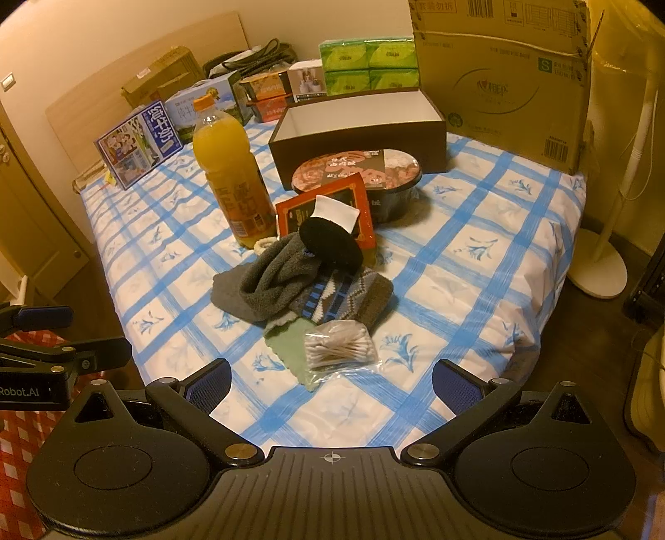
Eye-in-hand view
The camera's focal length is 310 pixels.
Q: I'd like to know the width of the grey fleece cloth at pixel (254, 291). (in centimeters)
A: 7.1
